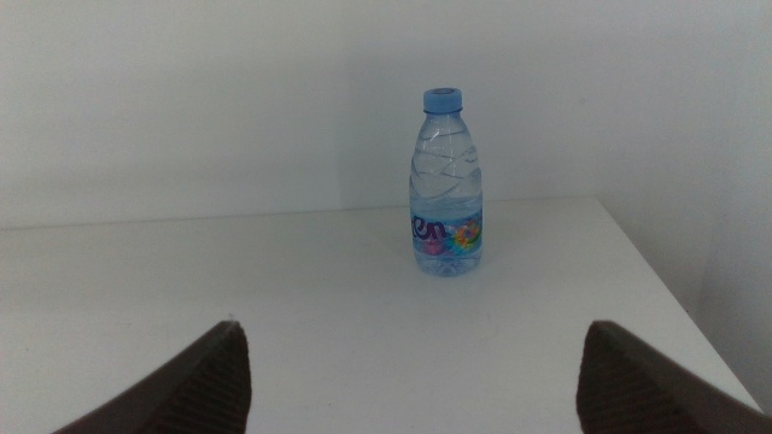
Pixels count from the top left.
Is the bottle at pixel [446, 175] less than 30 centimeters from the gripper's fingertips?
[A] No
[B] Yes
A
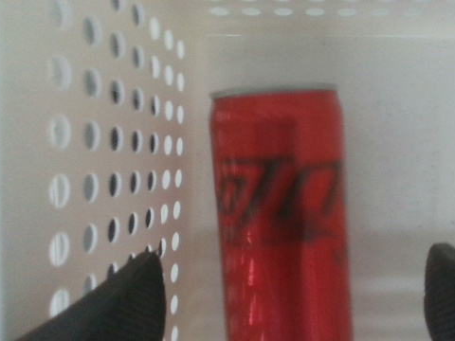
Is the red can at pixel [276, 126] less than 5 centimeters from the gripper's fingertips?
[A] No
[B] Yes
A
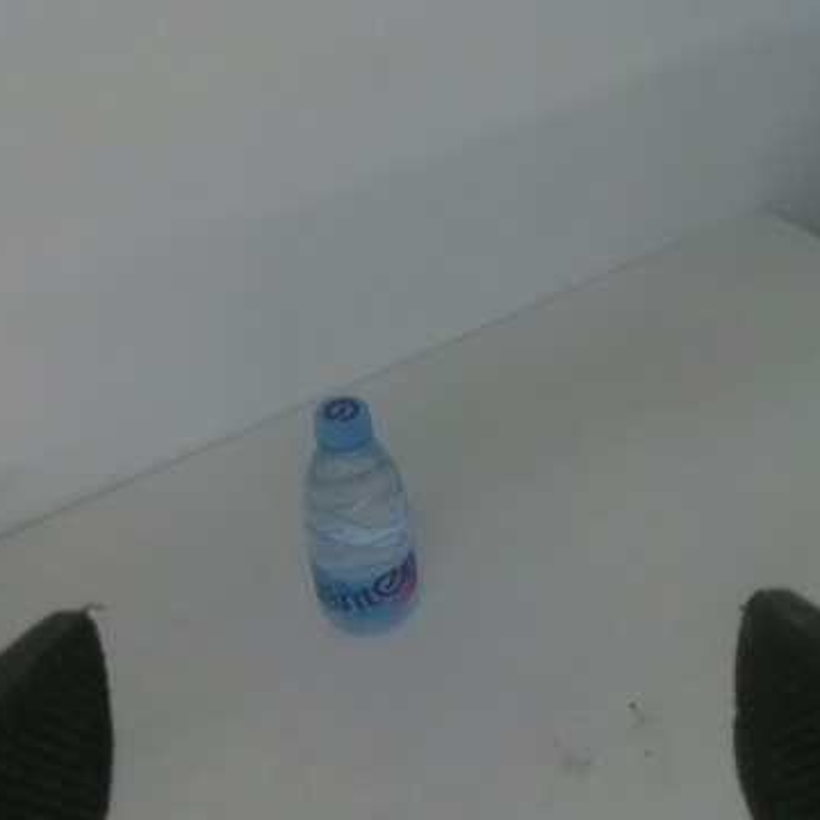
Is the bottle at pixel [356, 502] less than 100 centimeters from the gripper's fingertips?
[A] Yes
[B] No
A
